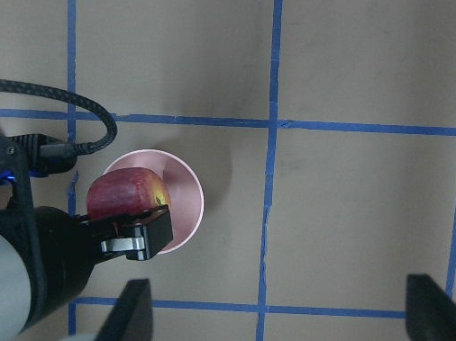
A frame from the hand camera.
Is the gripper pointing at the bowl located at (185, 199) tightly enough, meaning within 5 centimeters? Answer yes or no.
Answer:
no
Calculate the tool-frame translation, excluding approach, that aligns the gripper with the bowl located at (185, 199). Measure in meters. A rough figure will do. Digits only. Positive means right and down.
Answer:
(-0.09, 0.06)
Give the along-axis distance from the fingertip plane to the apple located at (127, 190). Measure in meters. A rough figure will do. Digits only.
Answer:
0.20
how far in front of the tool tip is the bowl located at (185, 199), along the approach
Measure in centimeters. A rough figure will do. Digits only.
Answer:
35
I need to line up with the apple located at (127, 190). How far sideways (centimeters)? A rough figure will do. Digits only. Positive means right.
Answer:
-11
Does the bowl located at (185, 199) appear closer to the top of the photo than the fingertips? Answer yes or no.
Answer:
yes
